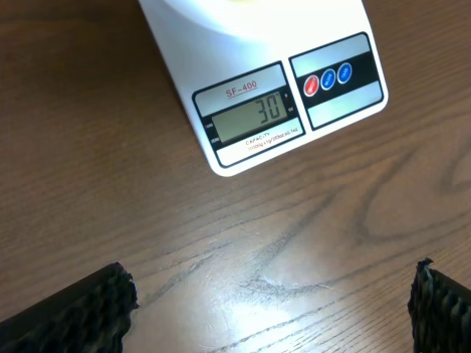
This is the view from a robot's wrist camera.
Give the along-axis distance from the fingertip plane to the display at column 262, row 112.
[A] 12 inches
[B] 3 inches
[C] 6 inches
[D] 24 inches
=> C
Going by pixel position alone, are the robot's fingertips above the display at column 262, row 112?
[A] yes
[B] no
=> B
